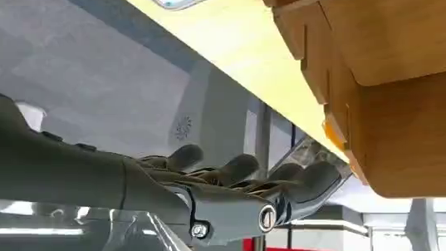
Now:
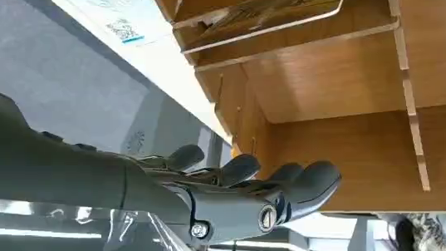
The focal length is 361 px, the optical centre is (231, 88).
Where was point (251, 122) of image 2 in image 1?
[342, 85]
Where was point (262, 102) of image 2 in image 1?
[350, 60]
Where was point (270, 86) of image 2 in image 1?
[363, 36]
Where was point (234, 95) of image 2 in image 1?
[320, 49]
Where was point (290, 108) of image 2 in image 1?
[389, 64]
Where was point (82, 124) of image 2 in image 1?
[128, 114]
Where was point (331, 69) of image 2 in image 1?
out of view
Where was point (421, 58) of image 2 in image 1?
out of view
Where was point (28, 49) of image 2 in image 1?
[70, 44]
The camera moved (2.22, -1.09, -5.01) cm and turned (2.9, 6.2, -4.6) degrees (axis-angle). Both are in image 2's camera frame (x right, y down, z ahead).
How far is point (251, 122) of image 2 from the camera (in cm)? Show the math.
In image 1: (342, 85)
Lens distortion: small
With the camera's turn undone = (342, 85) rotated by (-2.9, -6.2, 4.6) degrees = (300, 110)
Shift in x = 300 − 251 = 49 px
Pixels from centre = 300 − 231 = 69 px
Depth = (focal length × move right − pixels from centre × move ahead) / shift = (361 × 2.22 − 69 × (-5.01)) / 49 = (801.42 − (-345.69)) / 49 = 1147.11 / 49 = 23.4 cm
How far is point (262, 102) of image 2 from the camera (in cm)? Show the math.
In image 1: (350, 60)
Lens distortion: small
With the camera's turn undone = (350, 60) rotated by (-2.9, -6.2, 4.6) degrees = (309, 87)
Shift in x = 309 − 262 = 47 px
Pixels from centre = 309 − 231 = 78 px
Depth = (focal length × move right − pixels from centre × move ahead) / shift = (361 × 2.22 − 78 × (-5.01)) / 47 = (801.42 − (-390.78)) / 47 = 1192.2 / 47 = 25.4 cm
